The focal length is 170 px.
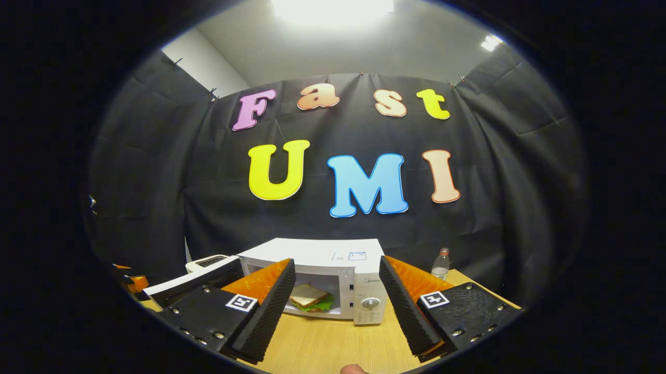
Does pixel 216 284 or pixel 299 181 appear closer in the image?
pixel 216 284

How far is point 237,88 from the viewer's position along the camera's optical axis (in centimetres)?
154.6

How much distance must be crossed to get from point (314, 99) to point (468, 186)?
3.127 feet

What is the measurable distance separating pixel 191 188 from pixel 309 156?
0.767 meters

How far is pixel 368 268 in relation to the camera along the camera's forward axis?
1.007 ft

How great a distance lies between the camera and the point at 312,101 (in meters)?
0.777

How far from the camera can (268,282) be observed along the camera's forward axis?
0.099m

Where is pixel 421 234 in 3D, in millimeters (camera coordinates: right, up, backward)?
(376, -215, -635)

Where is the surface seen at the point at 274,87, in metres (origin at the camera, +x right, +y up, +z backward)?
(-0.370, 0.726, -0.806)

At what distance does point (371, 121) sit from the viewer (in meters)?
0.739

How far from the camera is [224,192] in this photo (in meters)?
0.719

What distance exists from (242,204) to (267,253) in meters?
0.415

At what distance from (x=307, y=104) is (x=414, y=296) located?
3.083 ft

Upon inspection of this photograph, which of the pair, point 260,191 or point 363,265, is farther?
point 260,191

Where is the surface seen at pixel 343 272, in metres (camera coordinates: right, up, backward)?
(0.020, -0.202, -0.320)

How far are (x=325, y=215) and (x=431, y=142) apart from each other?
644 mm

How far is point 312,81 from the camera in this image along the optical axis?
810mm

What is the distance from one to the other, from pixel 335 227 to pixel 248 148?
61.4 centimetres

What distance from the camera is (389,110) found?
2.429 feet

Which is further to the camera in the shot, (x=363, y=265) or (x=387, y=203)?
(x=387, y=203)

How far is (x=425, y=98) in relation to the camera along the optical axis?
28.92 inches
